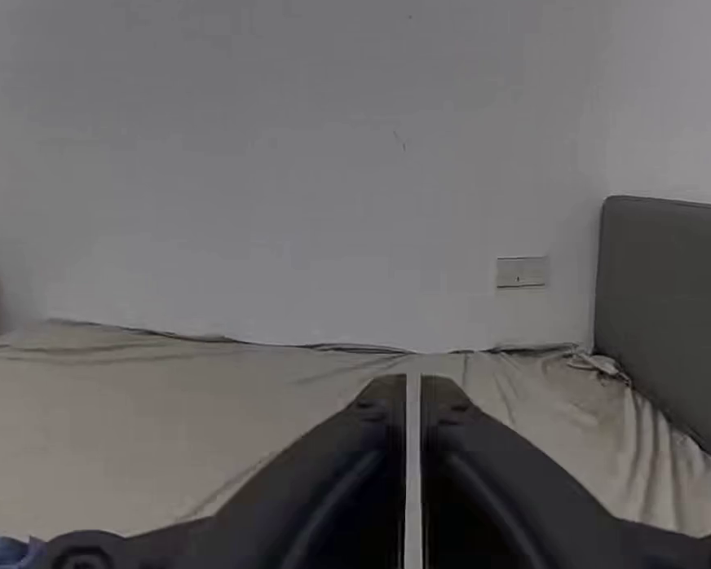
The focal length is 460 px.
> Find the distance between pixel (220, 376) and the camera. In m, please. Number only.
1.26
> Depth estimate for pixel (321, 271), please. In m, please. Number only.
1.44
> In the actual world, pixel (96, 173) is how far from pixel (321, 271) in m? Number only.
0.85
